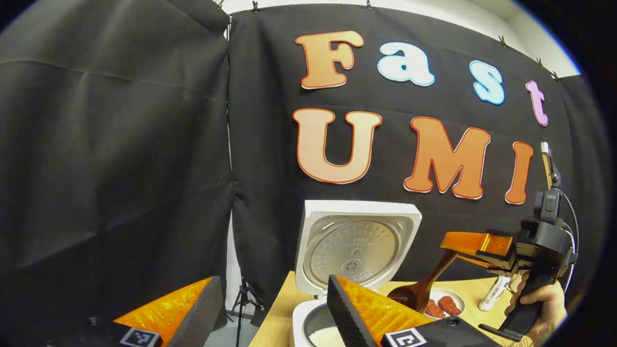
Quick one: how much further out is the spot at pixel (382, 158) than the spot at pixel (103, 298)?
0.53 m.
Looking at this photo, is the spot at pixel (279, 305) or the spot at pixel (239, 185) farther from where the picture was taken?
The spot at pixel (239, 185).
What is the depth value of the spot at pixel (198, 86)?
0.67 m.
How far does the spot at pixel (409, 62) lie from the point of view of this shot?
0.72 m.
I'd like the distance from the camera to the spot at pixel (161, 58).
0.47 m.
